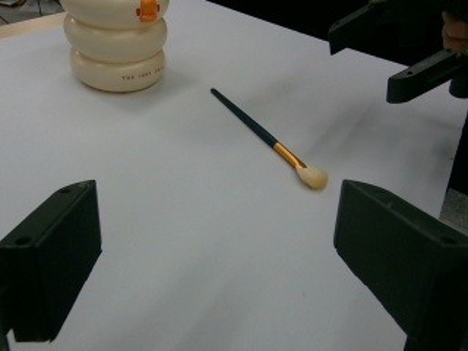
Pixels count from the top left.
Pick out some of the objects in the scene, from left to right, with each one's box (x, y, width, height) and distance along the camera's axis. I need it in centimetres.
1. cream ringed container: [61, 0, 107, 92]; 29.2 cm
2. makeup brush: [211, 88, 117, 101]; 25.7 cm

